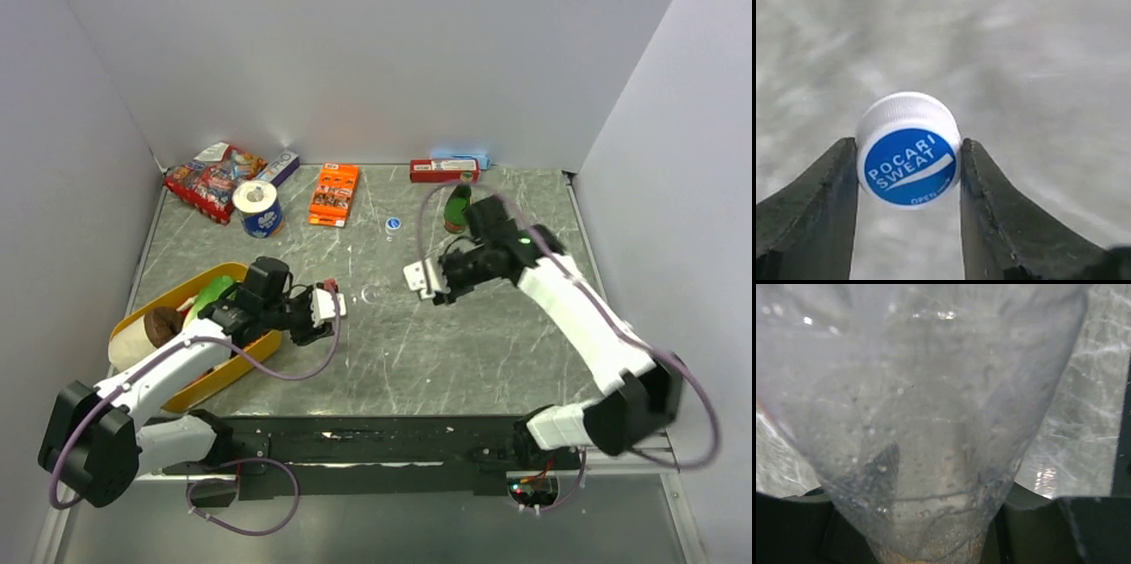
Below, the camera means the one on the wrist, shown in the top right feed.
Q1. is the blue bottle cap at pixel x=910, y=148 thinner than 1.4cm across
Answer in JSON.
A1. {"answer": false}

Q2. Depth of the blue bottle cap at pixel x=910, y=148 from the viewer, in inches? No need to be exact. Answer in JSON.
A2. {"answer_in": 5}

